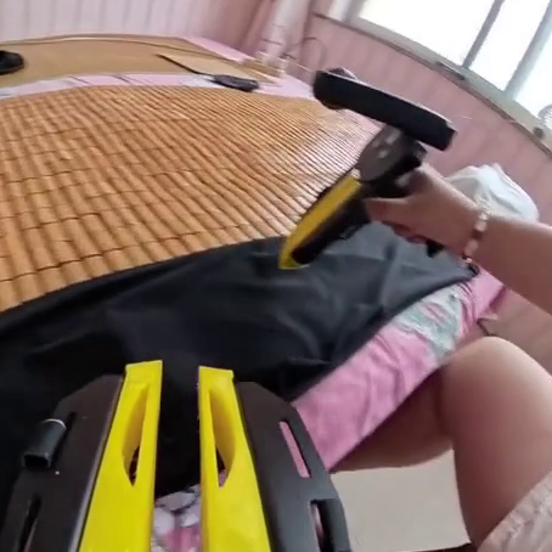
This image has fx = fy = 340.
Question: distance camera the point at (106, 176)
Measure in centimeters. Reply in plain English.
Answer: The point at (106, 176) has a depth from the camera of 51.9 centimeters.

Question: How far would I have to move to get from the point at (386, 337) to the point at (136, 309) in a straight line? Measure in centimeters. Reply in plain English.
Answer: The real-world distance between the point at (386, 337) and the point at (136, 309) is approximately 34.0 centimeters.

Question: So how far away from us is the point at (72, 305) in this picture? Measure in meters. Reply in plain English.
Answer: In this image, the depth of the point at (72, 305) is roughly 0.287 meters.

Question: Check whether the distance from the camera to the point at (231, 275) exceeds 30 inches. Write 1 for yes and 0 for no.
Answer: 0

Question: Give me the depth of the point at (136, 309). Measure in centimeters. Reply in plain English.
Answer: The range from the camera to the point at (136, 309) is 32.1 centimeters.

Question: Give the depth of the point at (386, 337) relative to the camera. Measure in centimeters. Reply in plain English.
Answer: Relative to the camera, the point at (386, 337) sits at a depth of 48.1 centimeters.

